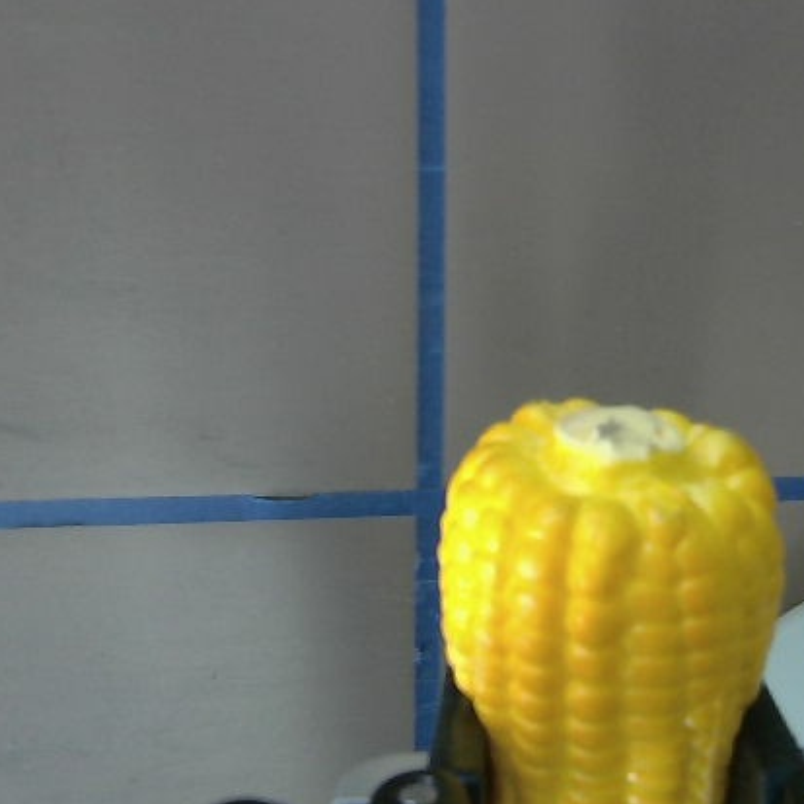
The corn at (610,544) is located 55 mm from the end effector's fingertips.
